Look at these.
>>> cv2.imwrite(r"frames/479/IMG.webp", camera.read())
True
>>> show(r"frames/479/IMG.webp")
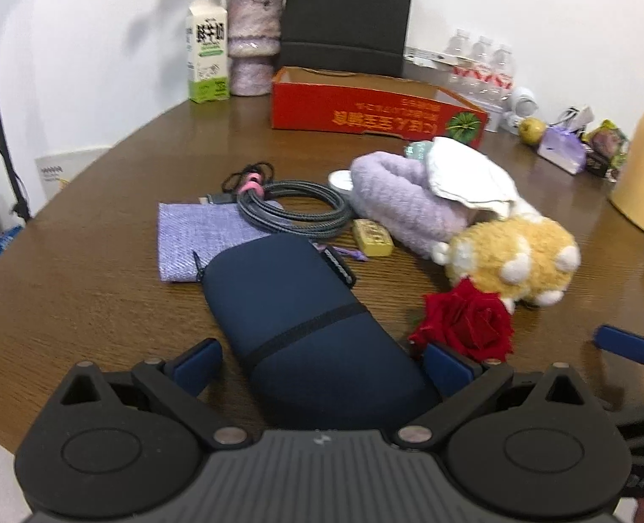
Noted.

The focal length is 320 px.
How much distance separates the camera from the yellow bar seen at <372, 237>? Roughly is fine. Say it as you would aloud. Twenty-two centimetres
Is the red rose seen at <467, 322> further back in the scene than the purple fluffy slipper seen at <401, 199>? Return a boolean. False
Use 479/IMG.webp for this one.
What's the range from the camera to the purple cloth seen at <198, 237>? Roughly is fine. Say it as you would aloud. Twenty centimetres
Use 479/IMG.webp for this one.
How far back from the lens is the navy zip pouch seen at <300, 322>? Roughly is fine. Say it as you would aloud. Fourteen centimetres
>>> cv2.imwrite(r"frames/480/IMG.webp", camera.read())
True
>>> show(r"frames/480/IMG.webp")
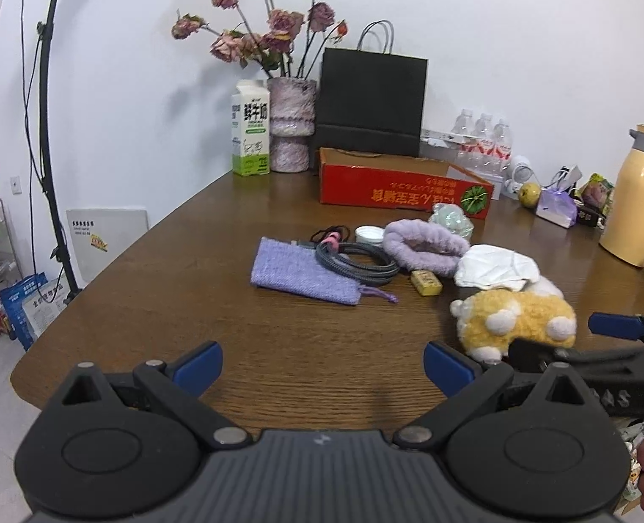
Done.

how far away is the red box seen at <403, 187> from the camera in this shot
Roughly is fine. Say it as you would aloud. Fifty-three centimetres
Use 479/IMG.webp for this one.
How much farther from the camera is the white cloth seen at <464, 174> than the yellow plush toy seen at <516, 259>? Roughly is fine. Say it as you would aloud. Five centimetres
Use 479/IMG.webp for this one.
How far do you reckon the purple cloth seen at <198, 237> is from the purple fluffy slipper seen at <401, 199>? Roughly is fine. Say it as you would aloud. Fourteen centimetres
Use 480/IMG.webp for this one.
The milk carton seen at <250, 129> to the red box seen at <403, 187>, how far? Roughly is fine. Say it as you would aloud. Thirty-nine centimetres
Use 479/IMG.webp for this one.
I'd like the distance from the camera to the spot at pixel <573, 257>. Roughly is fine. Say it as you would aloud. Sixteen centimetres
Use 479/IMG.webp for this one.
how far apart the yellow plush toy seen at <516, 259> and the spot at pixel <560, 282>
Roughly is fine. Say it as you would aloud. Six centimetres
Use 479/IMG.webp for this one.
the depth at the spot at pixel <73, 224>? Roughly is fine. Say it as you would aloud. Twenty-three centimetres
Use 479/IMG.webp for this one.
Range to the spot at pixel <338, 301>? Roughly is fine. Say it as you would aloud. Fifteen centimetres
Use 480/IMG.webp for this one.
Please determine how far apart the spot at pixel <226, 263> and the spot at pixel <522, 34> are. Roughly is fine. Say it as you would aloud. One hundred five centimetres
